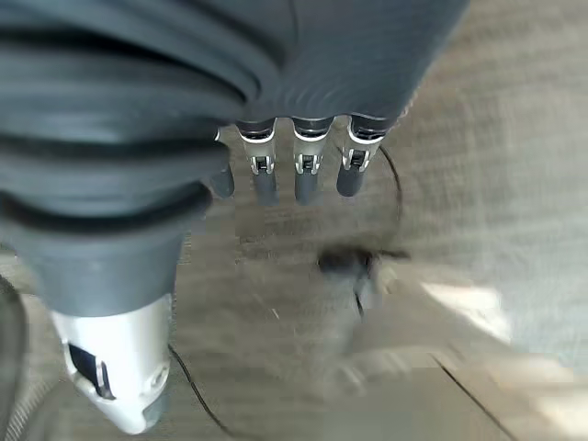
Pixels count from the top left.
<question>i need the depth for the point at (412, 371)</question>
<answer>I'd say 21.4 centimeters.</answer>
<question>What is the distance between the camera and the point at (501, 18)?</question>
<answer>About 52.0 centimeters from the camera.</answer>
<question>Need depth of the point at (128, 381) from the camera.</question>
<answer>It's 7.4 centimeters away.</answer>
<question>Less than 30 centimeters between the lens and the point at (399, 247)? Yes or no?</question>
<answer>no</answer>
